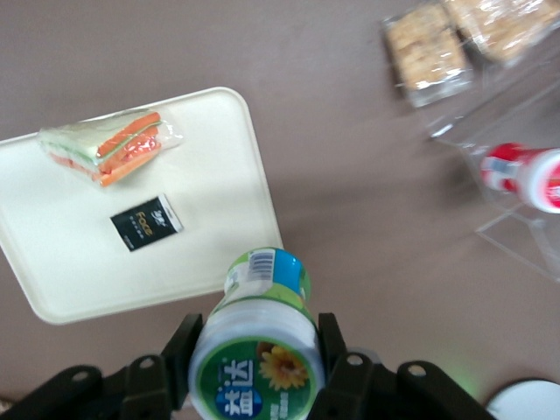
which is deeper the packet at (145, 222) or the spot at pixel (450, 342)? The spot at pixel (450, 342).
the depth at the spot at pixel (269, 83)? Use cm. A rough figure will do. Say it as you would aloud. Forty-two centimetres.
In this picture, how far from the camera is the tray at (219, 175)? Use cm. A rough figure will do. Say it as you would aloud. Forty-five centimetres.
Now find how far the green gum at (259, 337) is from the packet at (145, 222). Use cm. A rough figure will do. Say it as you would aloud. Thirty-six centimetres.
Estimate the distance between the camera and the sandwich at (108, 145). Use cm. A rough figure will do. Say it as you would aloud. Thirty-seven centimetres.
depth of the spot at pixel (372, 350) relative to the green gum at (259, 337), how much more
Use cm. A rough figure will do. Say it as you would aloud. Forty-one centimetres.
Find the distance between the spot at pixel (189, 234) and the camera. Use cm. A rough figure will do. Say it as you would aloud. Forty-seven centimetres.
